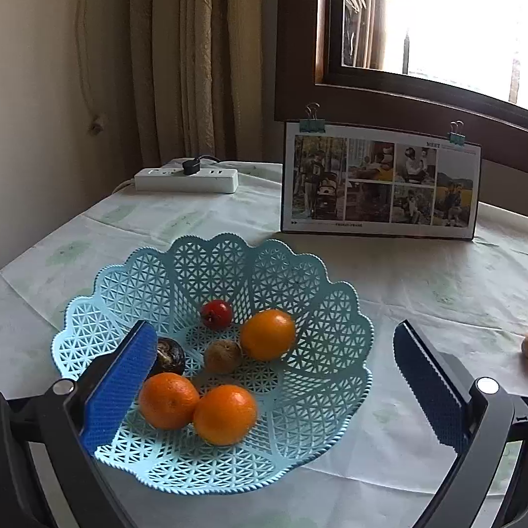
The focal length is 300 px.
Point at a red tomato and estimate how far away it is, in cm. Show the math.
Position in the image: (217, 313)
Edges: (214, 299), (220, 330)
Apparent size = √((220 - 214)² + (330 - 299)²) = 32 px
Real size ≈ 2.5 cm
Distance from the camera = focal length × real size / apparent size = 300 × 2.5 / 32 = 23.4 cm
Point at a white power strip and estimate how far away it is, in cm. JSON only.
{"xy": [208, 180], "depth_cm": 48.4}
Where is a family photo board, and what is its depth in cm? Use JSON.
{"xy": [350, 180], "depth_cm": 37.0}
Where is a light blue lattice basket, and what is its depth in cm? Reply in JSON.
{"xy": [307, 393], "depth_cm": 18.3}
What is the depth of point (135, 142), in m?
0.804
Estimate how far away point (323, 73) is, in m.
0.776
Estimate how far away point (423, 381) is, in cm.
8.0
